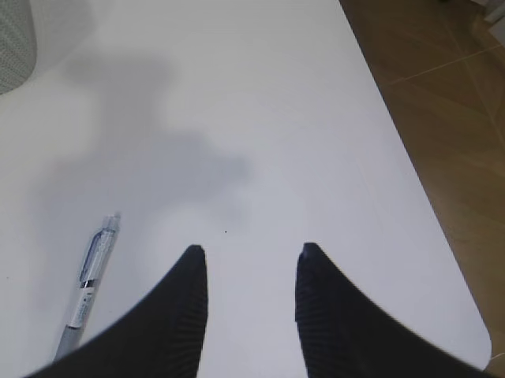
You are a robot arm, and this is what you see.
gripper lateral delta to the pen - 0.124 m to the left
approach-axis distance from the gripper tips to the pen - 0.185 m
